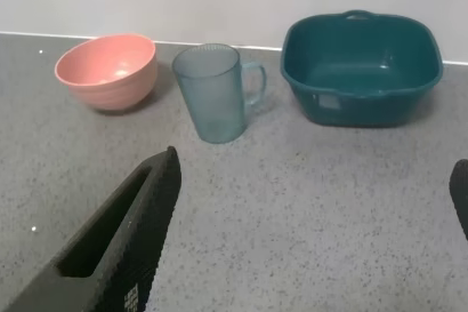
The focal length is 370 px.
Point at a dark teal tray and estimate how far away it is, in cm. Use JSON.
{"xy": [362, 64], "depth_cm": 60.5}
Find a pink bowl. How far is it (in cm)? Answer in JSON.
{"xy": [106, 70], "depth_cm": 59.9}
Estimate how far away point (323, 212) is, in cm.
42.8
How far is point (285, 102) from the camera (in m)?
0.572
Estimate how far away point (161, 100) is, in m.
0.593
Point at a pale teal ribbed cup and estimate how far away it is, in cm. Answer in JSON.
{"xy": [212, 90], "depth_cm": 44.7}
